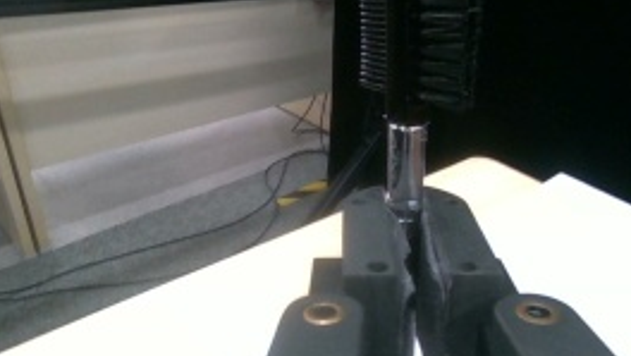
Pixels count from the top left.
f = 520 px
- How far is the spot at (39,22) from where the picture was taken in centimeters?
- 116.5 cm
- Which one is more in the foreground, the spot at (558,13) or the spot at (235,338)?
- the spot at (235,338)
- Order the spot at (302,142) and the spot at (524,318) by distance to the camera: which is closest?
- the spot at (524,318)
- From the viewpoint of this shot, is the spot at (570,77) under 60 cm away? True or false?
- false
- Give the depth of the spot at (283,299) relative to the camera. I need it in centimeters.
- 37.8 cm
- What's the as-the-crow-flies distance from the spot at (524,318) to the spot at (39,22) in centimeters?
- 131.0 cm
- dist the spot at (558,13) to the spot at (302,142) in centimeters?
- 116.2 cm
